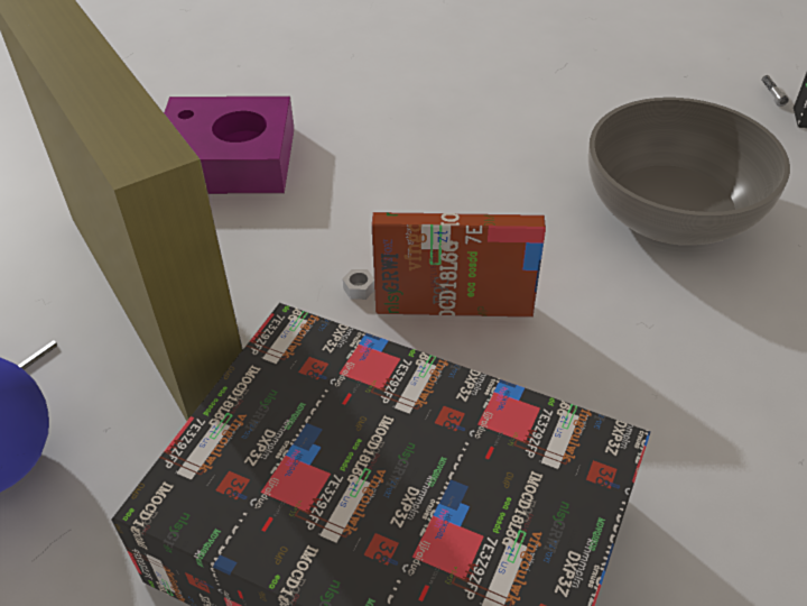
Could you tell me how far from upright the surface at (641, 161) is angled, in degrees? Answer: 46
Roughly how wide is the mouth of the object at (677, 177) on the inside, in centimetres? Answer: 10.9
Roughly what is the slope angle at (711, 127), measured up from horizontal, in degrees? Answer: 75
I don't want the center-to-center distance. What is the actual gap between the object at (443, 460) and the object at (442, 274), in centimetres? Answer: 5.7
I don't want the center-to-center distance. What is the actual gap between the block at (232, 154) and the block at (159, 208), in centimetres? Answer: 2.0
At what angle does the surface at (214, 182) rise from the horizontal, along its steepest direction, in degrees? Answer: 90
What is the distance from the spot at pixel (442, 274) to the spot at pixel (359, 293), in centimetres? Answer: 5.5
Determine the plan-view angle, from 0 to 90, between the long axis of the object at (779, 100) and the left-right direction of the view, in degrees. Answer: 83
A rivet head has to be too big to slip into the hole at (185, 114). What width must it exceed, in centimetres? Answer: 1.1
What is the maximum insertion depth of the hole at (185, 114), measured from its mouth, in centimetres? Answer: 0.5
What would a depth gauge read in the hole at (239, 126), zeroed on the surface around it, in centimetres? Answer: 1.6
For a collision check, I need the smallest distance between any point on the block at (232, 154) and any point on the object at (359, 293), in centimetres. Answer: 9.3
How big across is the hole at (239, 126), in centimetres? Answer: 3.6
